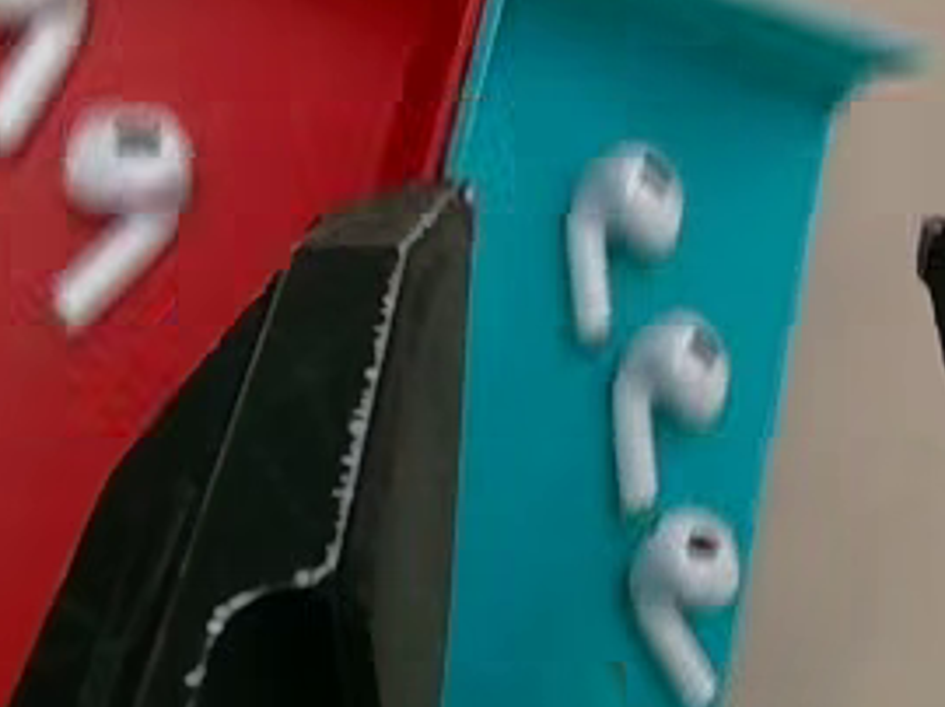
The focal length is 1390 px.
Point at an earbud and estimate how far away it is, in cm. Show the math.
Location: (124, 148)
Opposite edges: (117, 295), (132, 107)
Apparent size = √((132 − 117)² + (295 − 107)²) = 189 px
Real size ≈ 2.7 cm
Depth = focal length × real size ÷ apparent size = 1390 × 2.7 ÷ 189 = 19.9 cm
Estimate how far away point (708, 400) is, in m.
0.223
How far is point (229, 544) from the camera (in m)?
0.062
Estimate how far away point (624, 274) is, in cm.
22.5
